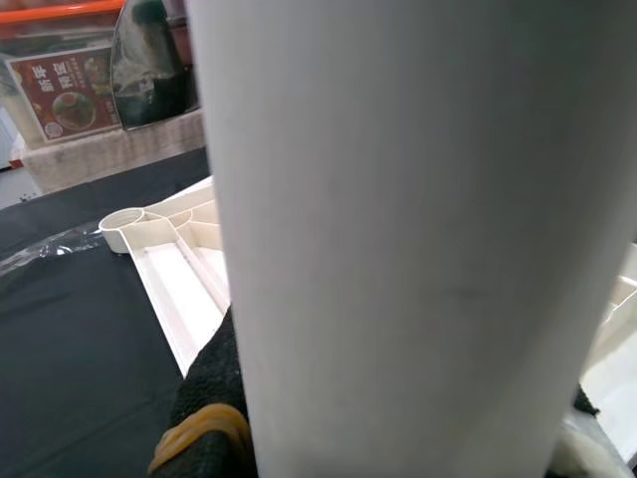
Of point <6, 288> and point <46, 434>, which has the smaller depth? Tell me briefly.
=> The nearer one is point <46, 434>.
Looking at this photo, what's the depth of point <102, 131>? Tell me briefly.
=> I'd estimate 1093mm.
For my depth test, please say which of point <148, 383> and point <125, 166> is the farther object. Tell me briefly.
=> Looks like point <125, 166>.
Tell me the distance from the viewpoint to point <92, 62>. Tell me briefly.
=> Roughly 1025mm.
What's the z-distance of point <157, 129> from the camera? Tell me briefly.
=> Roughly 1119mm.
If you measured straight from point <125, 166> to point <6, 288> with a ruler, what would you get? Tell me briefly.
=> approx 730mm
